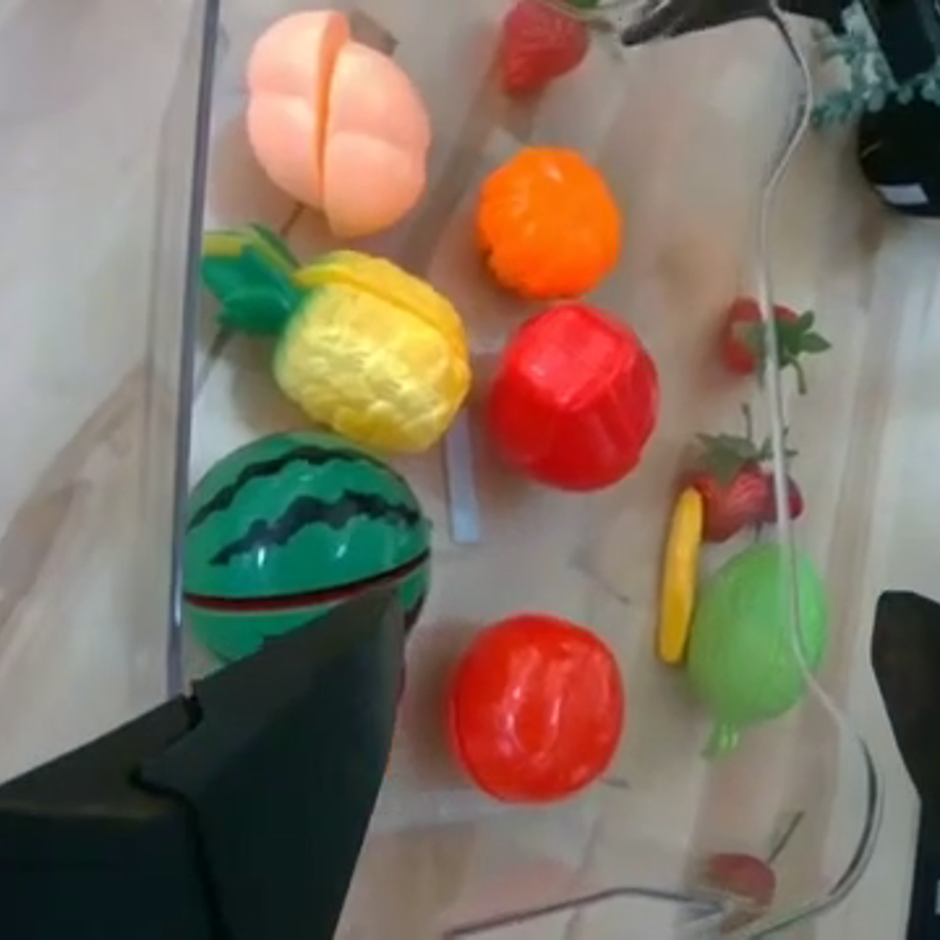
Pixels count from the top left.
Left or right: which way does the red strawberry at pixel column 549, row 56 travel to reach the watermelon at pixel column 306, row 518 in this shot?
Left
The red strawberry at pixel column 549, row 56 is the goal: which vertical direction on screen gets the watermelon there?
Up
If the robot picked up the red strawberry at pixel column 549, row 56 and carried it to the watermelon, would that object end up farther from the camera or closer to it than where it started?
Closer
